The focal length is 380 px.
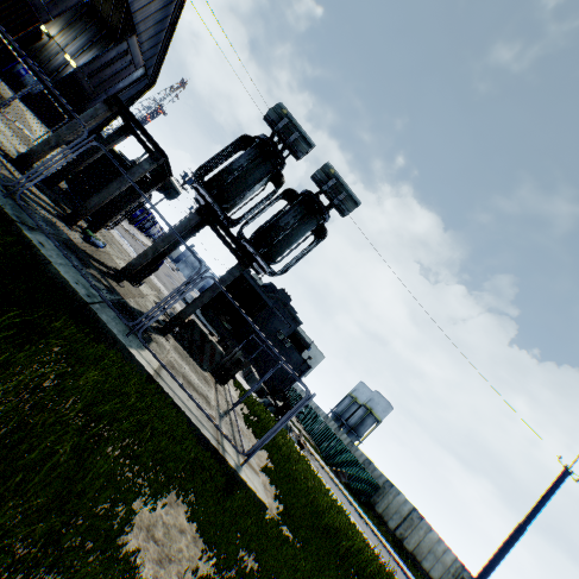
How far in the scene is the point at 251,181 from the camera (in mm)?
12315

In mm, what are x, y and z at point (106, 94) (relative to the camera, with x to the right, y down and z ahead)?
(-17328, -18476, 34109)

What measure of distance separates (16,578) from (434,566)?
140 ft

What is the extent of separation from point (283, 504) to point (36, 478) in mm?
7332

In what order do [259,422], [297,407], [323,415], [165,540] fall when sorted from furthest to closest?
[323,415] → [259,422] → [297,407] → [165,540]

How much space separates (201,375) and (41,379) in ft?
28.9

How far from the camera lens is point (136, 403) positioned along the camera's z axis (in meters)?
5.70

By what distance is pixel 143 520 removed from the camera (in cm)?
419

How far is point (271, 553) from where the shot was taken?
5903 millimetres

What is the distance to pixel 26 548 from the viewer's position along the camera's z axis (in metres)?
2.72

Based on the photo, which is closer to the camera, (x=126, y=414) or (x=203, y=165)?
(x=126, y=414)

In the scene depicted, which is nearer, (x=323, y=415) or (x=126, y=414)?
(x=126, y=414)

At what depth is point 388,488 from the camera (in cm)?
3883

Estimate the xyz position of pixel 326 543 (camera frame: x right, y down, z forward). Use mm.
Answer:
(836, 5895, 9435)

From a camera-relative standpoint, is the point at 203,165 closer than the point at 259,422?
Yes

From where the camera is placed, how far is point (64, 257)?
8.22 metres

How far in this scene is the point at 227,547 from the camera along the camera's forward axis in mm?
4967

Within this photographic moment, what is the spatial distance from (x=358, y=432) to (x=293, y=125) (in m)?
60.3

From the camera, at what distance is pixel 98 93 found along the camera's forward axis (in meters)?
32.9

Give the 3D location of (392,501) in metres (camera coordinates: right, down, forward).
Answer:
(9.48, 19.37, 37.16)

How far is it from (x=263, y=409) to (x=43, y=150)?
13528 mm

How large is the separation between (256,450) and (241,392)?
804 centimetres

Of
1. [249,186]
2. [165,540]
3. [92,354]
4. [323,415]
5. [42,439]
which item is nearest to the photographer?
[42,439]
